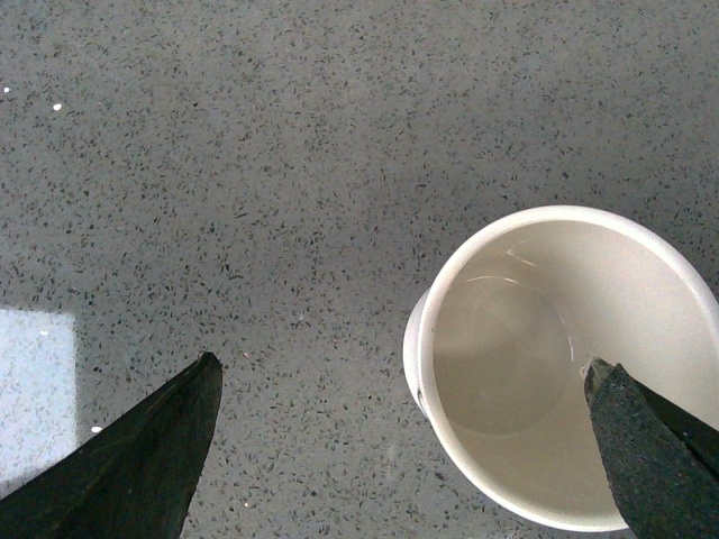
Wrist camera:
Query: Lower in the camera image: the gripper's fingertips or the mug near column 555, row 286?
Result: The gripper's fingertips are lower in the camera image.
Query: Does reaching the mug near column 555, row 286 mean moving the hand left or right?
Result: It's right for the mug near column 555, row 286.
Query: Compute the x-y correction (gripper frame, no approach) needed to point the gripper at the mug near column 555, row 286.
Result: Go 0.081m to the right and 0.036m down.
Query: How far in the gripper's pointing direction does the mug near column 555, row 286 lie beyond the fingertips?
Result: About 0.096m along the axis.
